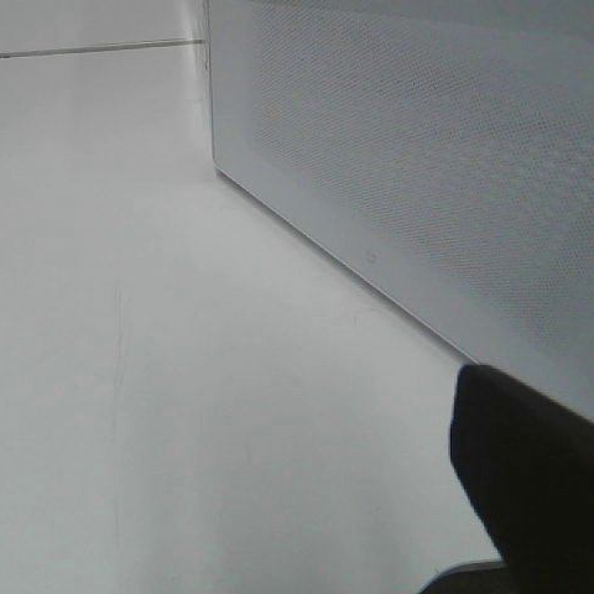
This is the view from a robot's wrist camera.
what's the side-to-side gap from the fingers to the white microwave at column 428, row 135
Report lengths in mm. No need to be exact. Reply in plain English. With respect to the gripper tips, the lateral displacement of the white microwave is 124 mm to the right.
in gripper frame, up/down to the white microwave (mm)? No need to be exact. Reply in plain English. The vertical component of the white microwave's offset from the gripper axis, in the wrist image, is 21 mm up.
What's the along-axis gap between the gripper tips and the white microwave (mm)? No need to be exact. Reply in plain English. The fingertips would come level with the white microwave after a forward move of 241 mm.
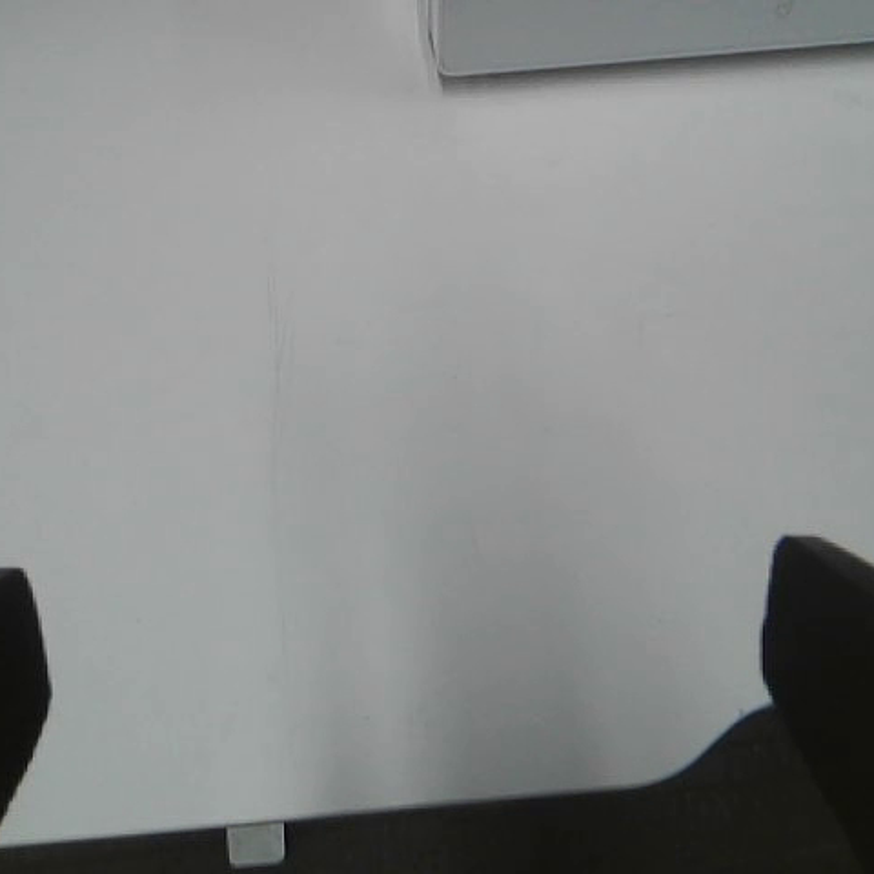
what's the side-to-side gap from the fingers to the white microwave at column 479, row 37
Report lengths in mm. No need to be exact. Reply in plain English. With respect to the gripper tips, the lateral displacement of the white microwave at column 479, row 37 is 41 mm to the right.
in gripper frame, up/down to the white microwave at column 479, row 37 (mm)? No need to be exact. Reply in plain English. The vertical component of the white microwave at column 479, row 37's offset from the gripper axis, in the wrist image, is 81 mm up.
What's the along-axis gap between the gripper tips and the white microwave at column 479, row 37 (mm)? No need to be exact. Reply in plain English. The fingertips would come level with the white microwave at column 479, row 37 after a forward move of 393 mm.
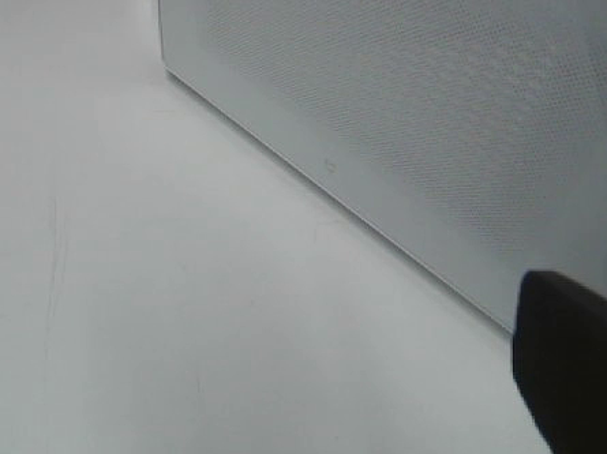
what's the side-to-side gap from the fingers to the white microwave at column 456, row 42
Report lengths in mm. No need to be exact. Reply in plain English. With respect to the gripper tips, the lateral displacement of the white microwave at column 456, row 42 is 101 mm to the right.
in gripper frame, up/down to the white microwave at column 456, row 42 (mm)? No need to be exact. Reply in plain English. The vertical component of the white microwave at column 456, row 42's offset from the gripper axis, in the wrist image, is 14 mm up.
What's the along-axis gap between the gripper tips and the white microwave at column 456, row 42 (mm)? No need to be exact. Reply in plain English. The fingertips would come level with the white microwave at column 456, row 42 after a forward move of 216 mm.
